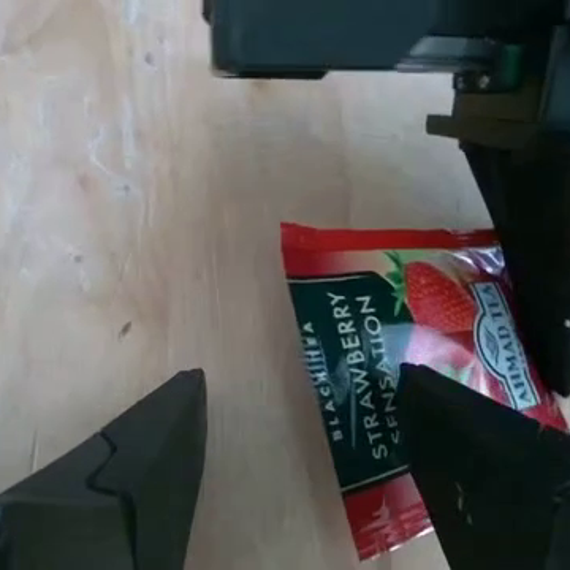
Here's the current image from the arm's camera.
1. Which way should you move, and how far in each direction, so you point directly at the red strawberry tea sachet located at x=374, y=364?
1.6 centimetres to the right and 0.4 centimetres up
